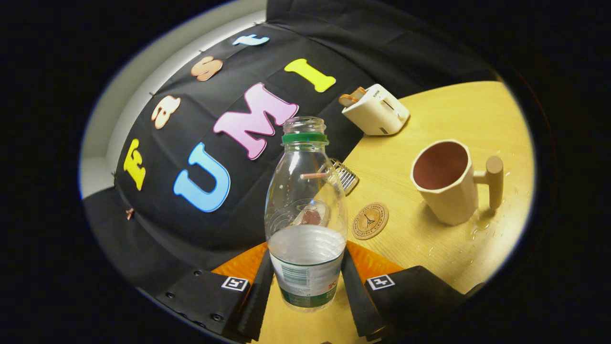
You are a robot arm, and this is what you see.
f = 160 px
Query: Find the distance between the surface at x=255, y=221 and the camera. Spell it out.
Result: Sixty-seven centimetres.
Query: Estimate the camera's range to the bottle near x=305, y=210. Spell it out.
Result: Nine centimetres.
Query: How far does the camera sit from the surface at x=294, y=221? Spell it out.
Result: Nine centimetres.
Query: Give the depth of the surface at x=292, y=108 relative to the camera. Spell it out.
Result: Sixty-six centimetres.
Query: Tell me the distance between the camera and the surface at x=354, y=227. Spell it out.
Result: Thirty-three centimetres.
